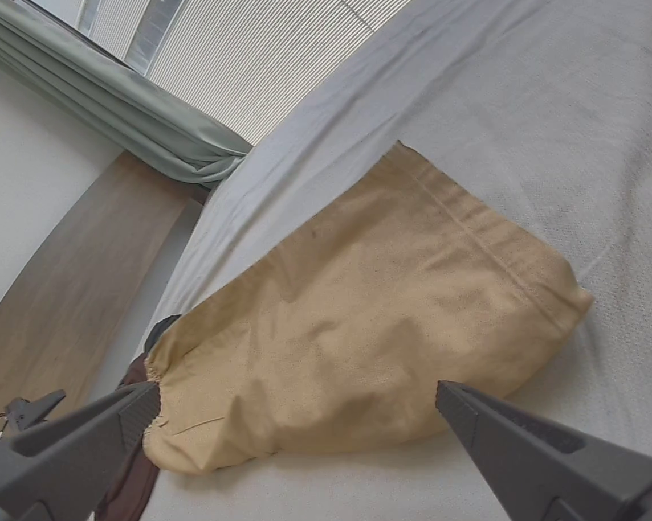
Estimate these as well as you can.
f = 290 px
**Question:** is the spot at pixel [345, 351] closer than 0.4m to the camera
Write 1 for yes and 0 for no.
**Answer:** 1

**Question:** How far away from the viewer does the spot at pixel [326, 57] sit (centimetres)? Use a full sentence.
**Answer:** The camera sees the spot at pixel [326, 57] at a depth of 98.6cm.

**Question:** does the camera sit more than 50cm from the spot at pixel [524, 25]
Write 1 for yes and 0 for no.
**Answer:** 0

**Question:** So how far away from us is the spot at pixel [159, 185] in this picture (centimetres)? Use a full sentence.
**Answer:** The spot at pixel [159, 185] lies at roughly 118.1cm from the camera.

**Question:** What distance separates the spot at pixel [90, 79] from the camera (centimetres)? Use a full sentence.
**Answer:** From the lens, the spot at pixel [90, 79] is about 85.8cm away.

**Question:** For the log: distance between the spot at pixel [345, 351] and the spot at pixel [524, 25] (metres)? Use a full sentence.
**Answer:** A straight line from the spot at pixel [345, 351] to the spot at pixel [524, 25] would be 0.398m long.

